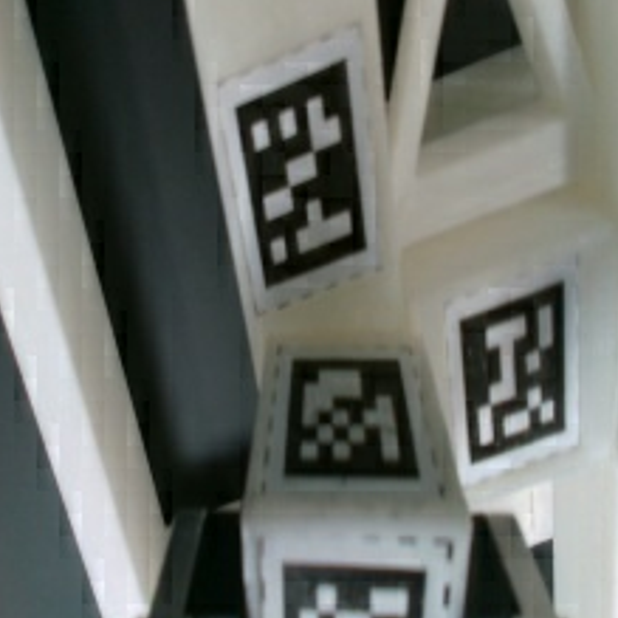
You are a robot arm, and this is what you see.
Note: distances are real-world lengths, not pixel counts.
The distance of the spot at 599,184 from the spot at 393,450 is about 2.1 inches.
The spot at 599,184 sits 3.3 inches from the camera.
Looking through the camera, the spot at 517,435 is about 3.6 inches away.
